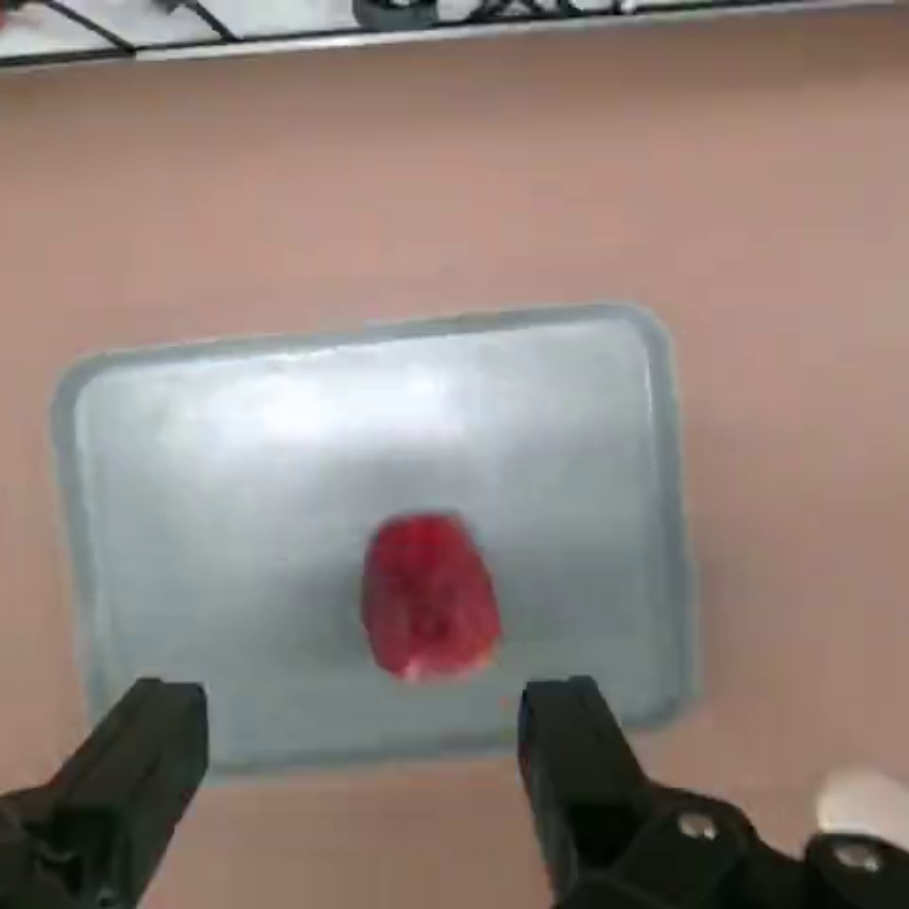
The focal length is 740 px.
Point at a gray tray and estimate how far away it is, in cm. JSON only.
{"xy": [182, 455], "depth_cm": 41.6}
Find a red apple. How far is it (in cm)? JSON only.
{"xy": [428, 593], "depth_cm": 36.1}
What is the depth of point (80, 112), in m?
0.40
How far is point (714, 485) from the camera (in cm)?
42.4
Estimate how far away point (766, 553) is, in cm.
42.7
